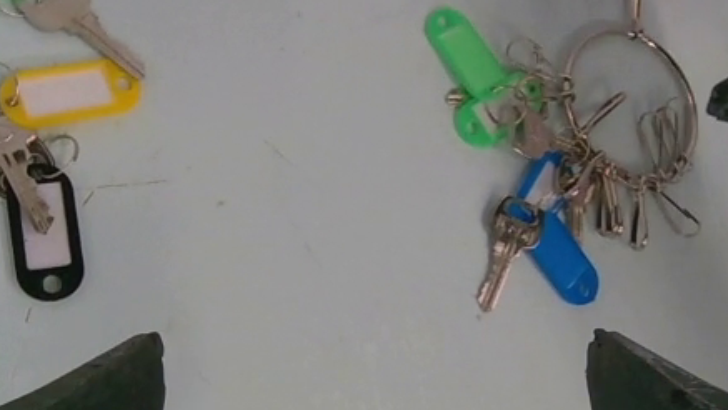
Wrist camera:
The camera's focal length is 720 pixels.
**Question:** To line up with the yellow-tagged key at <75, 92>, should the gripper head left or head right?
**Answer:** left

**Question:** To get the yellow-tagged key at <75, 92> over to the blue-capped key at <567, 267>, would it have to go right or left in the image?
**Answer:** right

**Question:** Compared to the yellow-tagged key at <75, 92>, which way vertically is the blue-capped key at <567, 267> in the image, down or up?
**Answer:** down

